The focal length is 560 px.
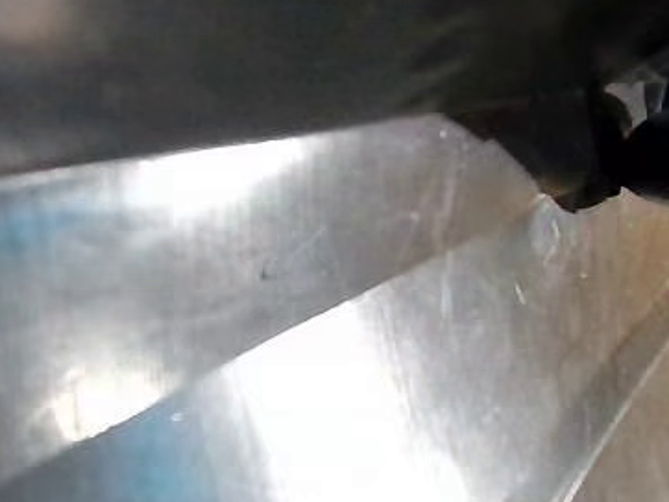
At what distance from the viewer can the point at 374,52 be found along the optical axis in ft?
0.387

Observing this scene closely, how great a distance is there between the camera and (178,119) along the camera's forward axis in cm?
11.9

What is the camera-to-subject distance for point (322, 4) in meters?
0.097

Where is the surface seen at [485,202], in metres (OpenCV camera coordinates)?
(0.027, -0.009, 0.096)

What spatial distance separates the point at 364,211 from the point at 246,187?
2.3cm

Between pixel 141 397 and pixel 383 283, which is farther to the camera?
pixel 383 283

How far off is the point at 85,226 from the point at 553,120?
3.90 inches

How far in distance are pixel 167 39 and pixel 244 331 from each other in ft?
0.169

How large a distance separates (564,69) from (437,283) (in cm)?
9.0

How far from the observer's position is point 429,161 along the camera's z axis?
0.358 feet

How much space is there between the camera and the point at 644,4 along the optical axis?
7.9 cm

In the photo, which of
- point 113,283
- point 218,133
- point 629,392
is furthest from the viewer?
point 218,133

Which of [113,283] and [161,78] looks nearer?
[113,283]

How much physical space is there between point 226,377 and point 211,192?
0.072ft

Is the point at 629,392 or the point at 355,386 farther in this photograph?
the point at 629,392

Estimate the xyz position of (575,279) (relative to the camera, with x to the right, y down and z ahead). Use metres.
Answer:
(0.047, 0.006, 0.102)

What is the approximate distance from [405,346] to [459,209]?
0.026m

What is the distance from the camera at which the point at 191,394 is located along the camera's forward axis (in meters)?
0.066

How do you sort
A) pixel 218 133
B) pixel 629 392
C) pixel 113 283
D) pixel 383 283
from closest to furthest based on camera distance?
1. pixel 113 283
2. pixel 383 283
3. pixel 629 392
4. pixel 218 133

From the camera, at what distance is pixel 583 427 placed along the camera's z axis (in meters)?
0.098

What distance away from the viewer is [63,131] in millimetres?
103

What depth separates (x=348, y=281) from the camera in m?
0.082

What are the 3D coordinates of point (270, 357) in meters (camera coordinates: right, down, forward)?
(-0.007, 0.013, 0.072)
